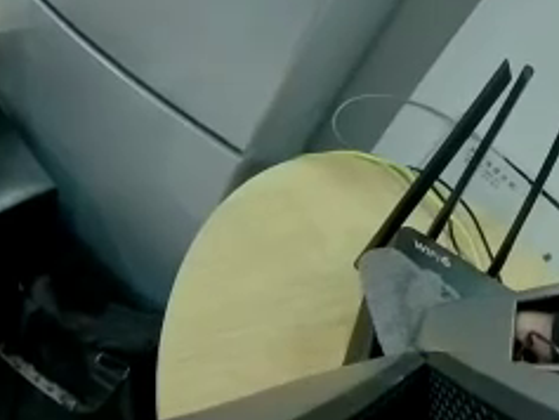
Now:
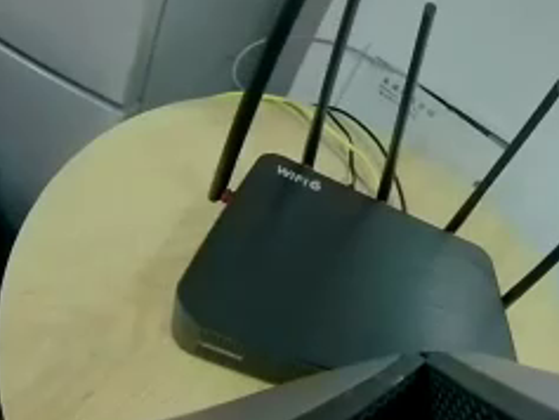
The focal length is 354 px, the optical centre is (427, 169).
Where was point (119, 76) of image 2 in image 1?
[241, 119]
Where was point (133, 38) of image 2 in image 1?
[269, 89]
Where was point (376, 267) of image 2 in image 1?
hidden
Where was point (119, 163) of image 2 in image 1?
[258, 218]
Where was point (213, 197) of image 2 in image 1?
[358, 265]
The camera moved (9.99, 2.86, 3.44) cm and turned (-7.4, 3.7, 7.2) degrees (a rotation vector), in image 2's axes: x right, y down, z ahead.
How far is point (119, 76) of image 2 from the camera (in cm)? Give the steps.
Same point in image 1: (241, 119)
Lens distortion: too large to triangulate
Estimated depth ~ 30.2 cm
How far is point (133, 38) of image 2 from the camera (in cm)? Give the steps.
Same point in image 1: (269, 89)
Lens distortion: too large to triangulate
Estimated depth ~ 28.5 cm
